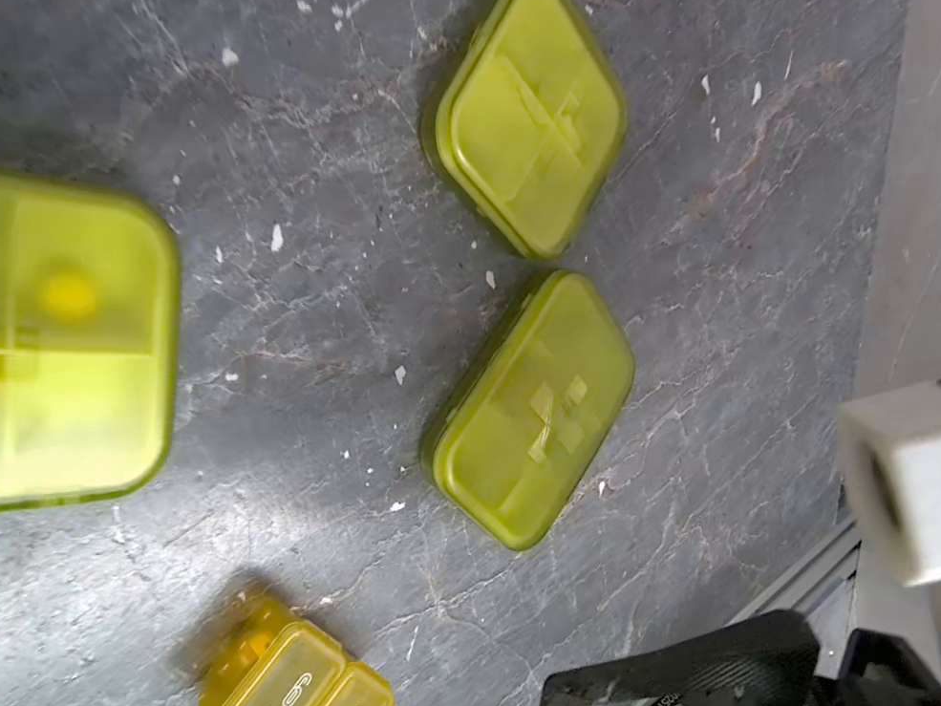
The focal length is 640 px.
Input: Along whichever side is longest, how long is the cross-marked lid at column 531, row 418? [centimeters] Answer in JSON.
Output: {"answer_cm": 9.5}
Input: I want to know how far the cross-marked lid at column 531, row 418 is from the camera. [centimeters] Answer in JSON.
Output: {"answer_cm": 24.5}
